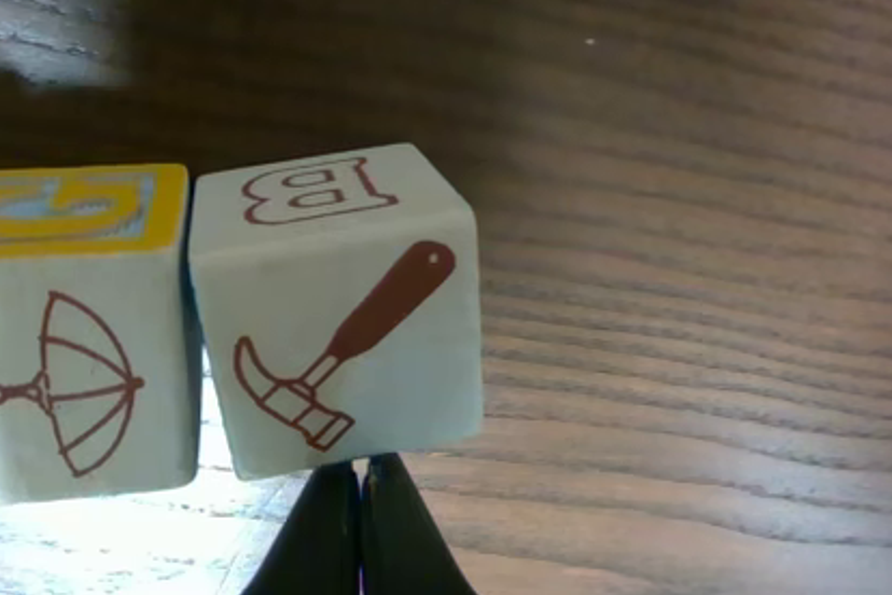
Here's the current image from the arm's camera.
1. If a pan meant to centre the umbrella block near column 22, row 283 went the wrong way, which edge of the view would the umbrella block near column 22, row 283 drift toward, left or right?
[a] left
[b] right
[a] left
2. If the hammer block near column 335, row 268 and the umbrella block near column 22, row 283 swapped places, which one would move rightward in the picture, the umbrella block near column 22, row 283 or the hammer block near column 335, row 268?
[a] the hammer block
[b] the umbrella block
[b] the umbrella block
